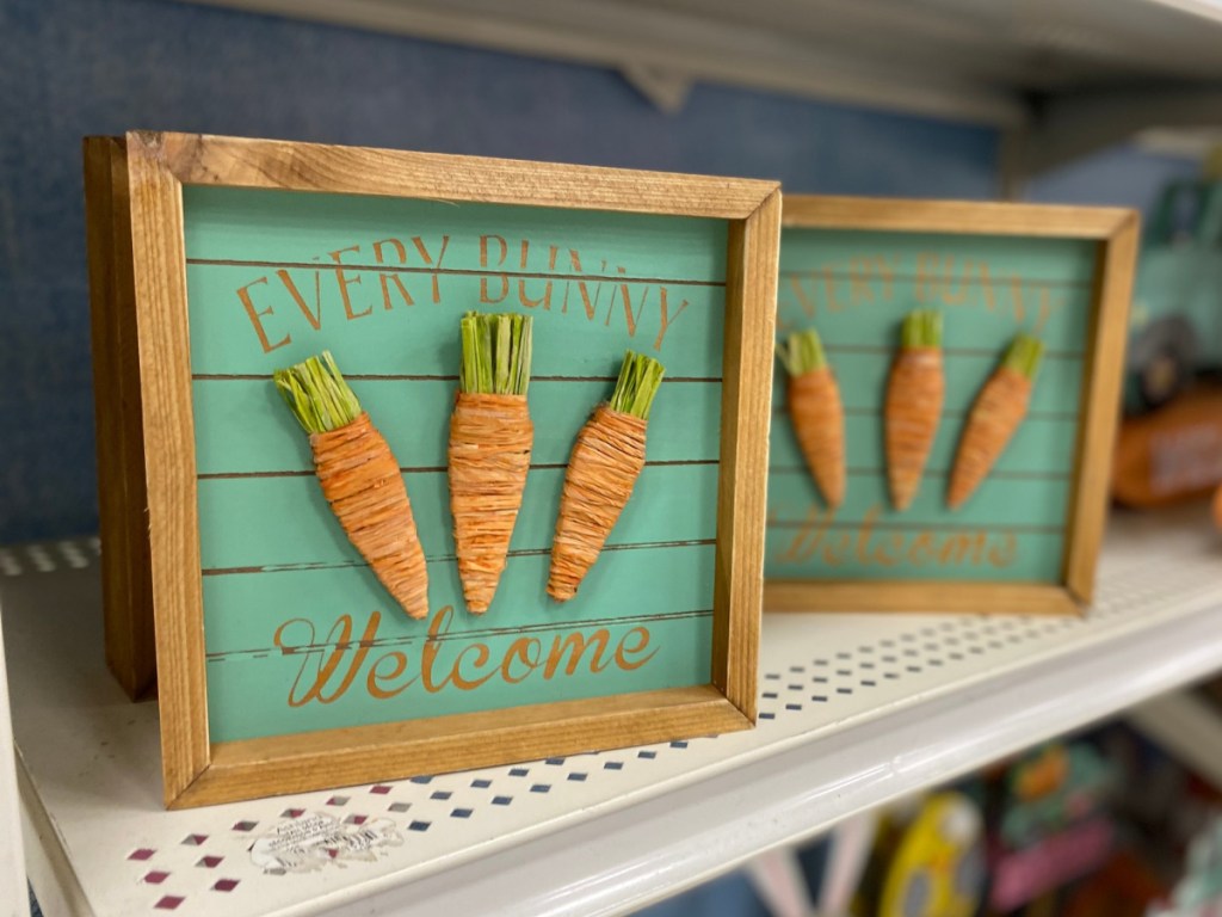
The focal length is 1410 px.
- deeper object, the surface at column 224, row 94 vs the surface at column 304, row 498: surface at column 224, row 94
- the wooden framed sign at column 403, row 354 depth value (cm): 45.1
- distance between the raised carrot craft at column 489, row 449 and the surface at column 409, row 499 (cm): 3.1
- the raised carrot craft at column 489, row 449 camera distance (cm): 45.7
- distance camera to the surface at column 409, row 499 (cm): 46.0
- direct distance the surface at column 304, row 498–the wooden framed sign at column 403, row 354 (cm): 5.6
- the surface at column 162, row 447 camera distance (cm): 41.9
